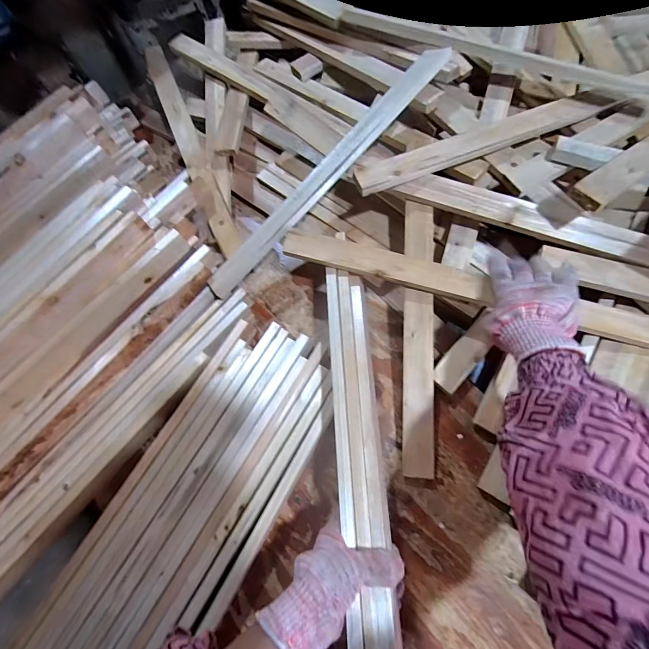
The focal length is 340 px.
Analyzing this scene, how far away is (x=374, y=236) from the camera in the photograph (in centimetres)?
56.3

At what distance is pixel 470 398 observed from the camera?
49.0 cm

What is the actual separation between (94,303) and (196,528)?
0.323m

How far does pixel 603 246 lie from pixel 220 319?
0.536 meters

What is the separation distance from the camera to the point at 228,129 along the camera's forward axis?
59.6 cm

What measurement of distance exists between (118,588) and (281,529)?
0.199m

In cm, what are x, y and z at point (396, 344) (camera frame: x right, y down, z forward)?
(10.9, 3.1, 52.5)

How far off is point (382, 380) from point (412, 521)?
185 millimetres

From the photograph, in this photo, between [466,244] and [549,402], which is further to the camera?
[466,244]

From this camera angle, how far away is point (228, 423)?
47.0cm

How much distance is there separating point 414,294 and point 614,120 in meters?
0.396

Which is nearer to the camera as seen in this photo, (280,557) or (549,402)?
(549,402)

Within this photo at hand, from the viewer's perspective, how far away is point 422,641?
403mm

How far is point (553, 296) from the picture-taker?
1.256ft

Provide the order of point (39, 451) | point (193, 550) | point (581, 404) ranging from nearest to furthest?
point (581, 404), point (193, 550), point (39, 451)

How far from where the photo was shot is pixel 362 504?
368mm

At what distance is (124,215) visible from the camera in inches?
18.20

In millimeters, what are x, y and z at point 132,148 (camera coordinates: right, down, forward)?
(-368, -336, 660)

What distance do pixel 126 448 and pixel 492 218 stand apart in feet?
1.958

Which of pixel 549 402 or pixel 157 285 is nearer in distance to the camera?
pixel 549 402

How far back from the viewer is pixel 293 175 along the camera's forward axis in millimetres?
600

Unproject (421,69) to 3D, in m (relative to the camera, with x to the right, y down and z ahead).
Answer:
(0.145, -0.379, 0.513)

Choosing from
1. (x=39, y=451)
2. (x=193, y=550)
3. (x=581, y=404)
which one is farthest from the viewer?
(x=39, y=451)
